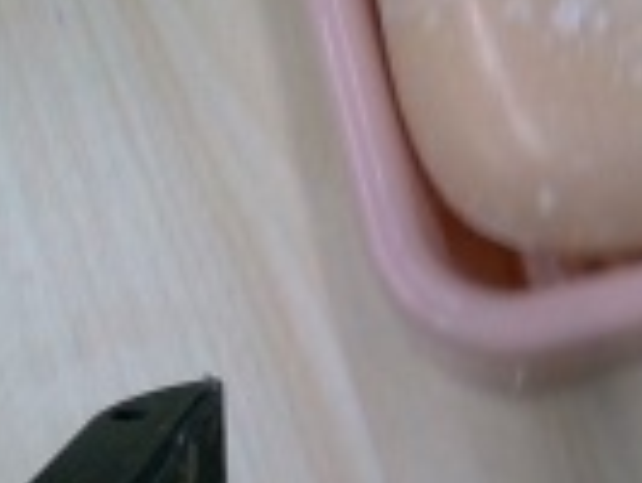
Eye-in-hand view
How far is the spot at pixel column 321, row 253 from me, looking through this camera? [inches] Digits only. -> 7.0
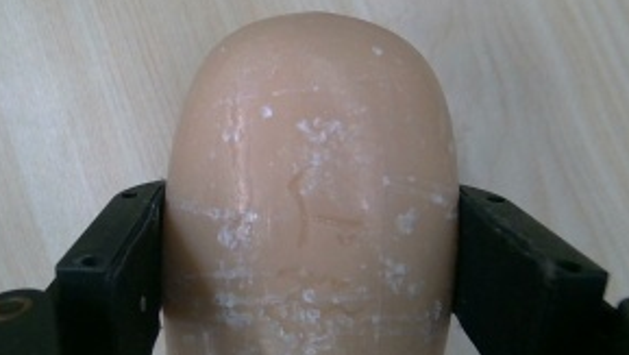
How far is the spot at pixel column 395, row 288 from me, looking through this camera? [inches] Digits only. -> 3.0
